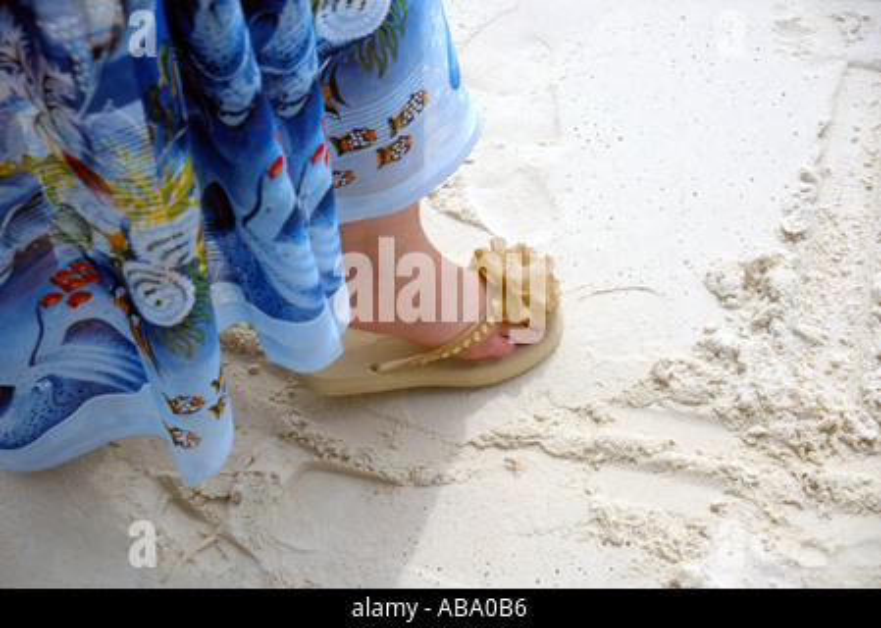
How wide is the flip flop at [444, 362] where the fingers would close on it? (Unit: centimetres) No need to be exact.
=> 9 cm
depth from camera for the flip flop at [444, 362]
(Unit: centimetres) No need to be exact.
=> 101 cm
